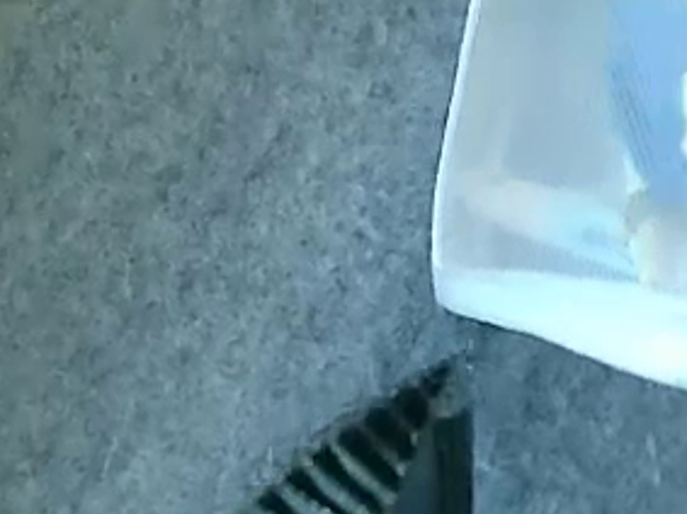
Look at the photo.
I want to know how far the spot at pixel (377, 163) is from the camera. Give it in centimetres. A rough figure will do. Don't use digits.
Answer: thirty-one centimetres
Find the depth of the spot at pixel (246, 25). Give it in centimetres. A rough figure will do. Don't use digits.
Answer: thirty-four centimetres
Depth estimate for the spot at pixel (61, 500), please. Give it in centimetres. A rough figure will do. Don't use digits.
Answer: thirty-five centimetres
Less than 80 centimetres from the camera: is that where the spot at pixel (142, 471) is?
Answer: yes
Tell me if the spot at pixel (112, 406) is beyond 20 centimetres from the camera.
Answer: yes
